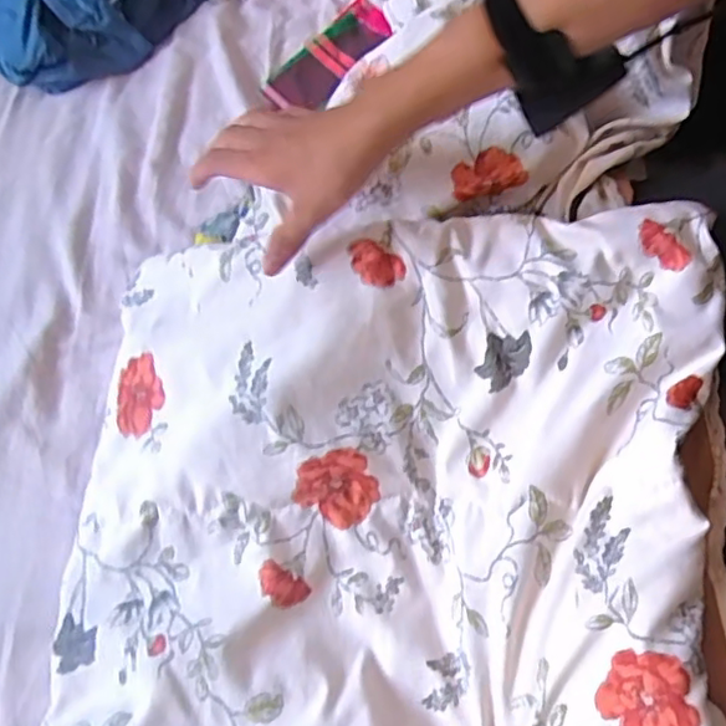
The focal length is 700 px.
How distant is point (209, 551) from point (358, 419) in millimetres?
136

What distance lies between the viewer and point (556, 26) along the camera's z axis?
0.34 metres

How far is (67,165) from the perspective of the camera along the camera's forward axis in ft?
2.23

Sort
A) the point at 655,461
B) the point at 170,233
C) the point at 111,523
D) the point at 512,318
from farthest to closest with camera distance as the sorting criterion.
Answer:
the point at 170,233 > the point at 111,523 > the point at 512,318 > the point at 655,461

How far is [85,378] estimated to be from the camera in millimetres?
639

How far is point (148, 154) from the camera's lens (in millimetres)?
684

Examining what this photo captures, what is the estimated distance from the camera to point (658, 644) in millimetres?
366

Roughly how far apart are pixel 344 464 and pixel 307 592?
88 millimetres

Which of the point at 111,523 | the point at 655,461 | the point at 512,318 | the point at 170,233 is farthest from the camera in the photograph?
the point at 170,233

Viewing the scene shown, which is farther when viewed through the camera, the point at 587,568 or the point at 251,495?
the point at 251,495

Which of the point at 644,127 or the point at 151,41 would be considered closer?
the point at 644,127

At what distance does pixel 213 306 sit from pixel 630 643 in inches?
14.20

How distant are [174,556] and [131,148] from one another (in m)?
0.38

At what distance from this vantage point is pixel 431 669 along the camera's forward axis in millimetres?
462

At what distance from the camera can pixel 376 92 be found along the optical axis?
1.326 ft

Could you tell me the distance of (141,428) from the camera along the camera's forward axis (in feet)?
1.82

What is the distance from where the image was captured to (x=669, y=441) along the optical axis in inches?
15.73

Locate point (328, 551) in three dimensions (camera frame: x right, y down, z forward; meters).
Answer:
(-0.018, 0.127, 0.500)

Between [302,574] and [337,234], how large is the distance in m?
0.23

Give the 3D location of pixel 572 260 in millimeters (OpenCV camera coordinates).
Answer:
(143, -69, 451)

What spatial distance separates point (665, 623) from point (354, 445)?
22.7 centimetres

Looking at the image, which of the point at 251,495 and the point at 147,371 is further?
the point at 147,371

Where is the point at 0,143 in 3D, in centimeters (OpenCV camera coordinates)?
(-31.9, -20.3, 70.1)
